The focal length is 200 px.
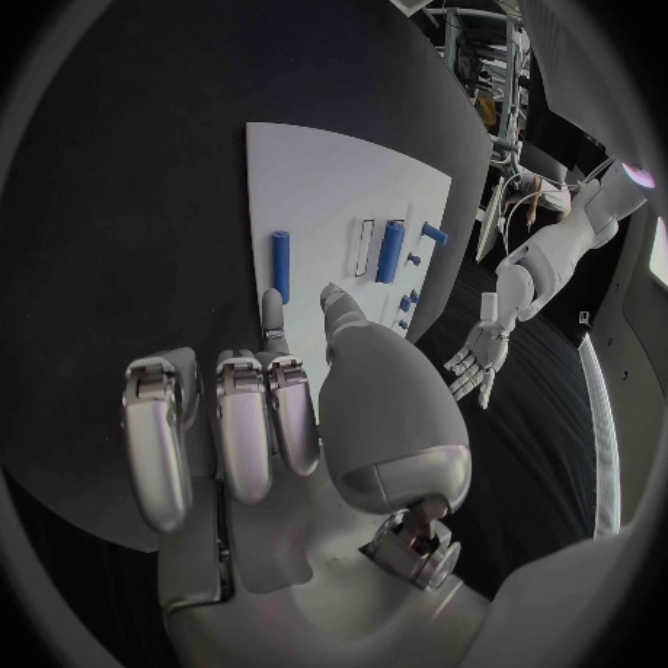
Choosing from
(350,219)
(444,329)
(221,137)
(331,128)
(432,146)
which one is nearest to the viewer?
(221,137)

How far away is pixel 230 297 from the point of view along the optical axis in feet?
0.480

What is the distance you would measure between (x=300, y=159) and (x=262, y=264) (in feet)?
0.245

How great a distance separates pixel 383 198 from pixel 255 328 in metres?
0.188

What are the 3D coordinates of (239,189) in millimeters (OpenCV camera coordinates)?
(-65, -81, 112)

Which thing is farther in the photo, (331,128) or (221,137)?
(331,128)

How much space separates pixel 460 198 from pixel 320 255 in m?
0.452

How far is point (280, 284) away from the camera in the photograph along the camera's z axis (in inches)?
6.15

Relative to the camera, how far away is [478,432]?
2.740 feet

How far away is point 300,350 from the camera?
0.757ft

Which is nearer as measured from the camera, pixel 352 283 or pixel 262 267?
pixel 262 267

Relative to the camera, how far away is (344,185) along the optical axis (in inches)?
6.59

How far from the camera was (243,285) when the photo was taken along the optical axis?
0.151 m

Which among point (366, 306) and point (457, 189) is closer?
point (366, 306)

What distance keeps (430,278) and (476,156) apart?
0.320 m

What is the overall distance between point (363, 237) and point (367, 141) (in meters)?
0.085

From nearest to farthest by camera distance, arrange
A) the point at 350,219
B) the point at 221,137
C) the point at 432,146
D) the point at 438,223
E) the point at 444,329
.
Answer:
the point at 221,137 < the point at 350,219 < the point at 432,146 < the point at 438,223 < the point at 444,329

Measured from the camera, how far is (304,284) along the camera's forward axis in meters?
0.194

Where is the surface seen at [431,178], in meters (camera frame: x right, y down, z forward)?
(0.162, -0.203, 0.261)

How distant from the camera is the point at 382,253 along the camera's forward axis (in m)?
0.228

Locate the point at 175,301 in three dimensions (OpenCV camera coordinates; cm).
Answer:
(-11.6, -1.9, 11.4)

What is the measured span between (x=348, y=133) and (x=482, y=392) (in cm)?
43.6

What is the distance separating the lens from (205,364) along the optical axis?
0.509 feet
